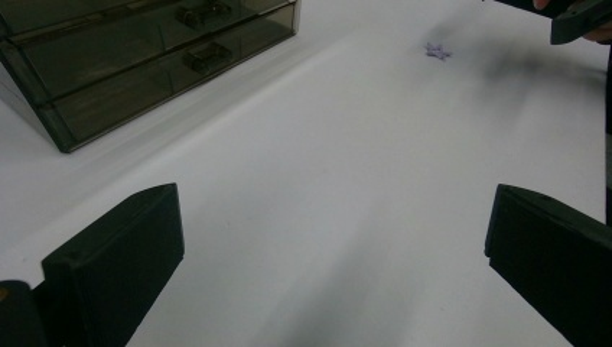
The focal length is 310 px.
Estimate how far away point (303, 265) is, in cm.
16.9
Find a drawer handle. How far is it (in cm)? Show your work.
Position in the image: (205, 61)
Endpoints: (187, 67), (229, 51)
Size in pixels = sqrt((229 - 187)^2 + (67 - 51)^2) = 45 px
True size: about 3.6 cm
Depth = focal length * true size / size in pixels = 310 * 3.6 / 45 = 24.8 cm
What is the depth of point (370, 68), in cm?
30.2
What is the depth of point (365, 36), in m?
0.34
